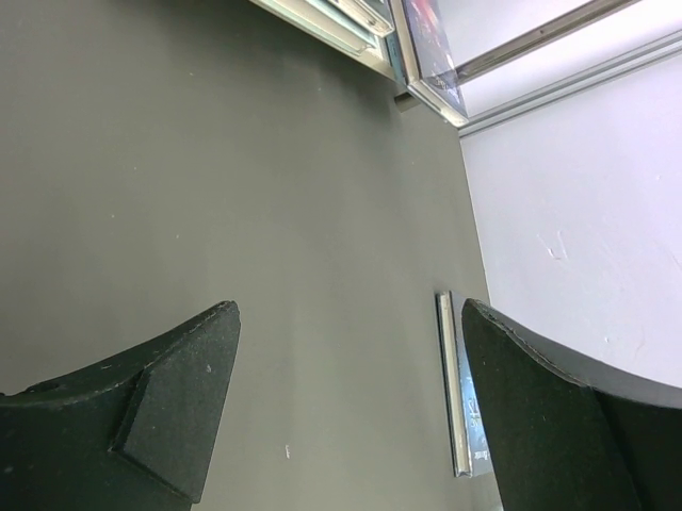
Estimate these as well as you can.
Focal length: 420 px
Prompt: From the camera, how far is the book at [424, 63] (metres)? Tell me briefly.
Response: It's about 0.412 metres away.

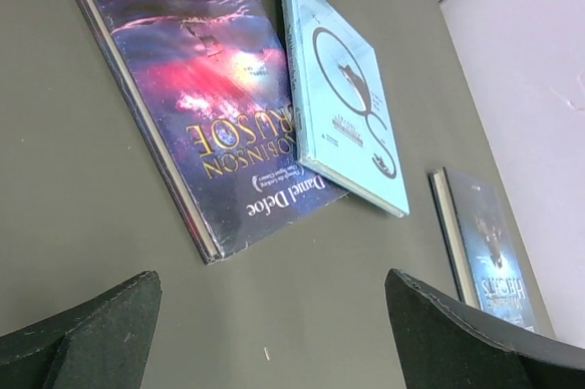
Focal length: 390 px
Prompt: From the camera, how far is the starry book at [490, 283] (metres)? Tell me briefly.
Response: It's about 0.444 metres away.

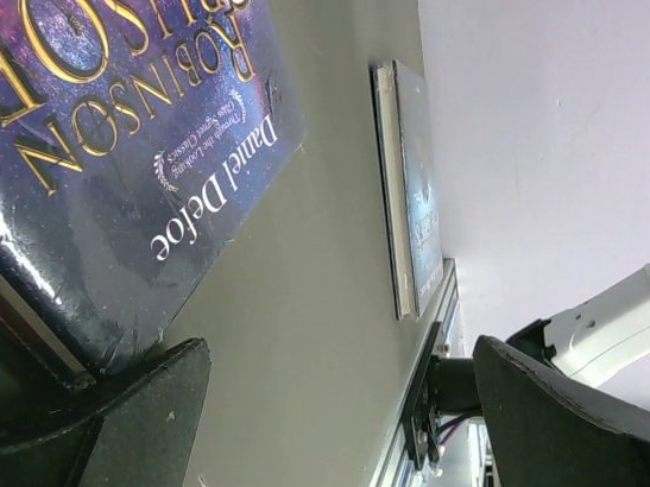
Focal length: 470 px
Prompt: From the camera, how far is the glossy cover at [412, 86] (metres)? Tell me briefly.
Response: It's about 0.427 metres away.

